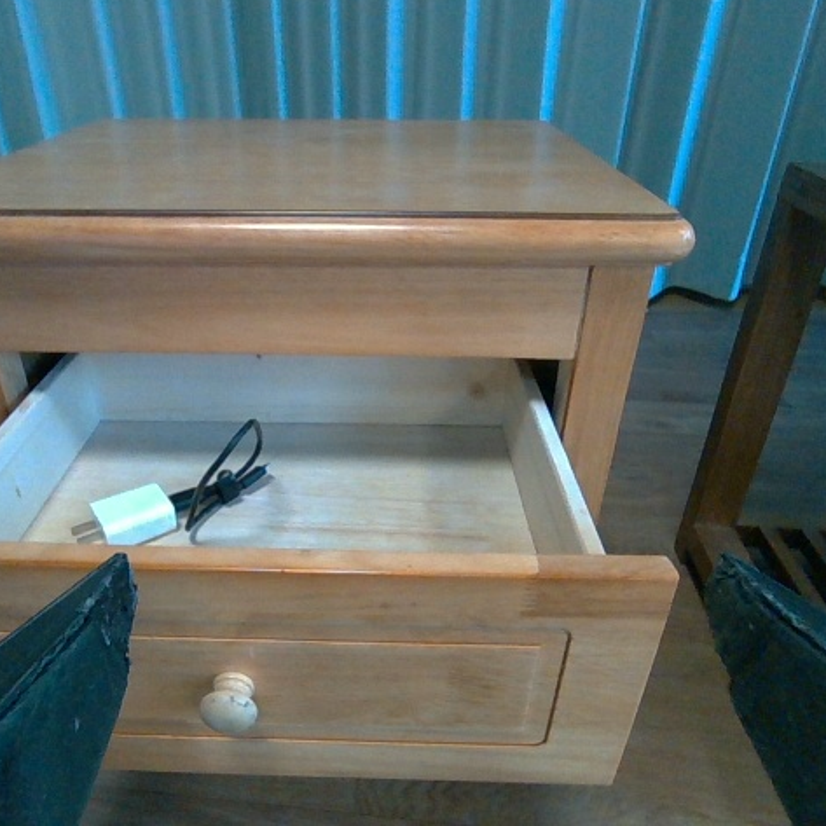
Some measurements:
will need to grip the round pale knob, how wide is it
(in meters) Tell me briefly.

The round pale knob: about 0.02 meters.

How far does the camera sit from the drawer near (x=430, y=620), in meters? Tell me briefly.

Maybe 0.29 meters.

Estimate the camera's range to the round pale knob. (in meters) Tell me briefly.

Its depth is about 0.30 meters.

